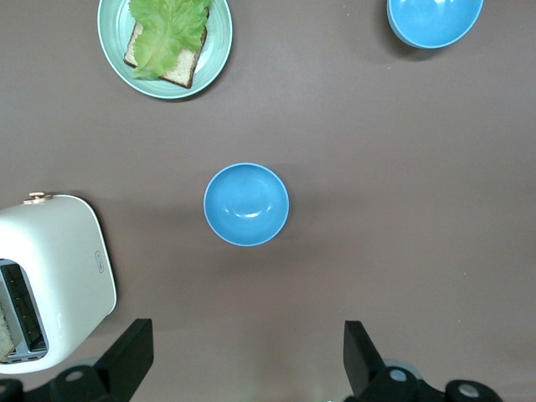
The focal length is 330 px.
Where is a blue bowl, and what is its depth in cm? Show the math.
Pixel: (245, 205)
Endpoints: (203, 204), (289, 204)
Span in the image = 289 - 203 = 86 px
True span ≈ 13.6 cm
Distance = focal length · true span / span in the image = 330 · 13.6 / 86 = 52.2 cm
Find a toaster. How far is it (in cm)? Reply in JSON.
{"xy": [49, 280], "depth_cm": 42.3}
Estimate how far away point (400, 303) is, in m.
0.61
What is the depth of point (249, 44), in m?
0.50
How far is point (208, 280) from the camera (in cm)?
59.1
